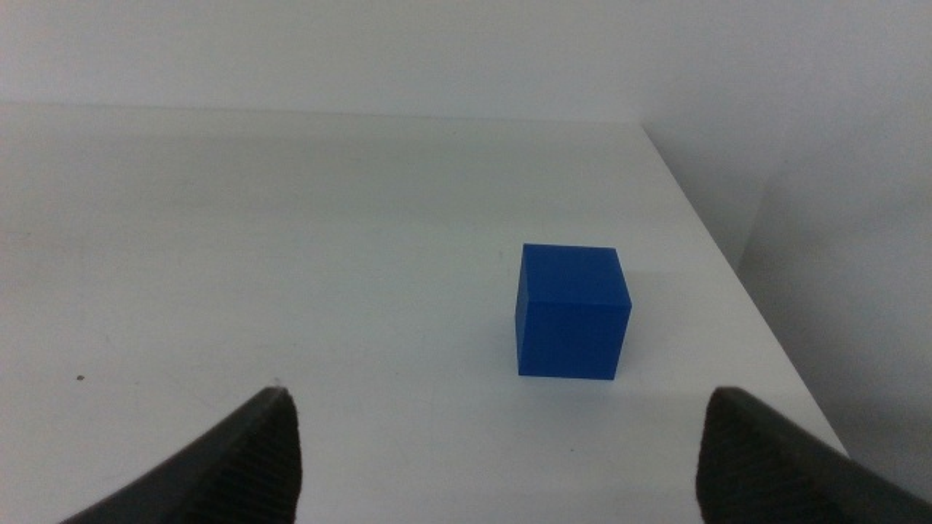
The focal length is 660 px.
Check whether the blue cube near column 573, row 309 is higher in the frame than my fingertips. Yes.
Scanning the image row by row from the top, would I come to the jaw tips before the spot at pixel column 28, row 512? Yes.
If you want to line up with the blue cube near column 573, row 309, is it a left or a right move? Right, that's it.
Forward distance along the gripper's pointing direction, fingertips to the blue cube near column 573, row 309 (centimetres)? 18.0 centimeters ahead.
